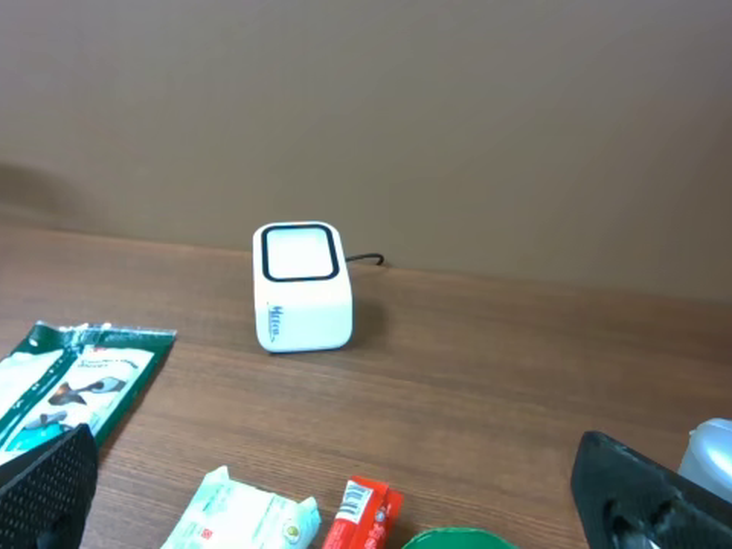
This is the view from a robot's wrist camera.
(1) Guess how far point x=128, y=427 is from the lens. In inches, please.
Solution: 14.2
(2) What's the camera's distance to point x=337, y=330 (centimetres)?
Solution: 46.0
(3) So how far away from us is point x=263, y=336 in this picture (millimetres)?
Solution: 448
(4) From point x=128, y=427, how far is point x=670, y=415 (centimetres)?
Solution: 42.0
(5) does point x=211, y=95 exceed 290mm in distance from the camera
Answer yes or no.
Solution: yes
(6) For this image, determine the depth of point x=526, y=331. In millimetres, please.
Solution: 512
